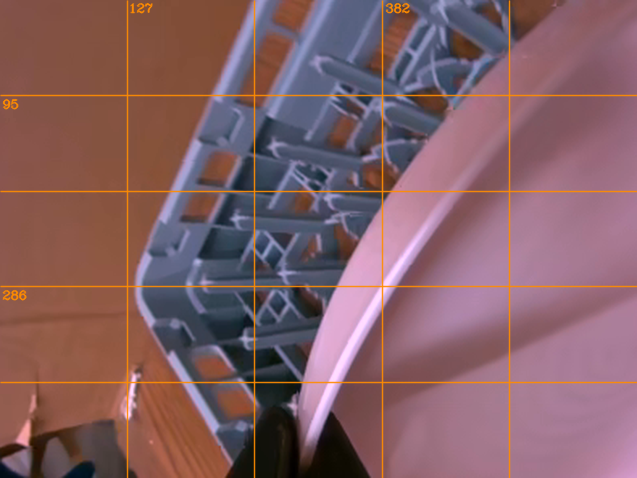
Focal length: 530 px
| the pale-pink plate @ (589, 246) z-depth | 118 mm |
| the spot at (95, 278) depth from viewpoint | 463 mm |
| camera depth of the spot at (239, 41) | 310 mm |
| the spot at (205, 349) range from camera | 372 mm |
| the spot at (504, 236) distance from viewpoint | 105 mm |
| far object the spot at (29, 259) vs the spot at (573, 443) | The spot at (29, 259) |
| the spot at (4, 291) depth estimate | 410 mm |
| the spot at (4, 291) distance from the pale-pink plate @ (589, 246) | 430 mm |
